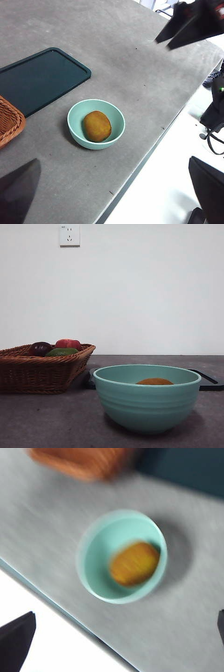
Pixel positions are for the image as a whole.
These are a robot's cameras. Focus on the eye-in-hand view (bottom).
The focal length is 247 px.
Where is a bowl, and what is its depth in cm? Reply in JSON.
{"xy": [94, 556], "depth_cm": 34.6}
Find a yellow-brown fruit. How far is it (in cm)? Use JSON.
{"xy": [134, 563], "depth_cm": 31.1}
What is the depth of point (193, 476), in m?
0.360
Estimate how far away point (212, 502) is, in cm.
34.1
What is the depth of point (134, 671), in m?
0.322
